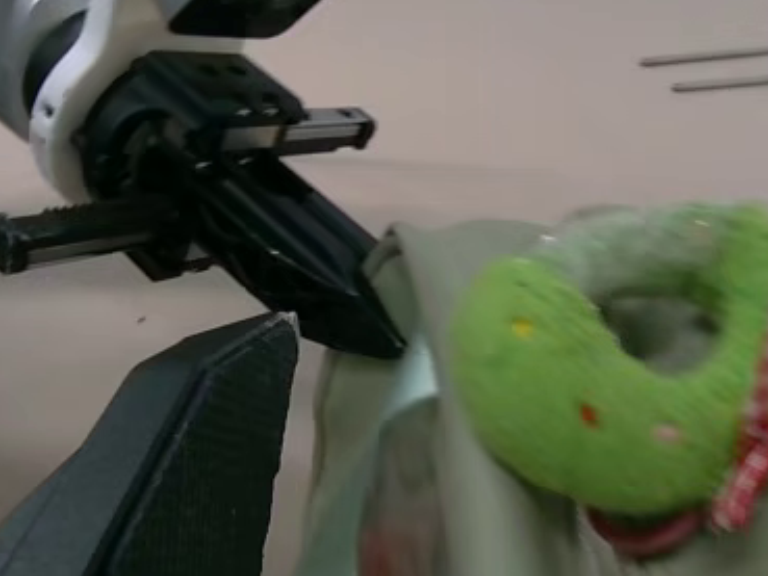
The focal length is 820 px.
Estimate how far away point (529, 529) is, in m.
0.118
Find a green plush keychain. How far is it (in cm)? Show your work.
Pixel: (629, 435)
Endpoints: (669, 206), (757, 492)
Apparent size = sqrt((757 - 669)^2 + (492 - 206)^2) = 299 px
True size ≈ 4.5 cm
Distance from the camera = focal length * true size / apparent size = 820 * 4.5 / 299 = 12.3 cm
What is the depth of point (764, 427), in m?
0.120
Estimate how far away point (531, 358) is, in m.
0.122
